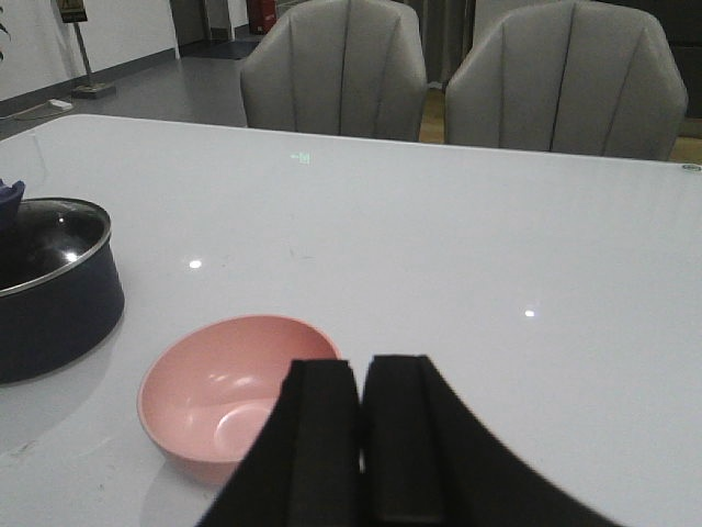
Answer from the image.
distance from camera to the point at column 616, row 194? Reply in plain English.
The camera is 71.9 centimeters from the point at column 616, row 194.
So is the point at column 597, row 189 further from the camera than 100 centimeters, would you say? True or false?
false
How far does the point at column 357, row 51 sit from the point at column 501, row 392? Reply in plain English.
About 113.6 centimeters apart.
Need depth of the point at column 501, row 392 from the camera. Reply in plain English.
Approximately 42.3 centimeters.
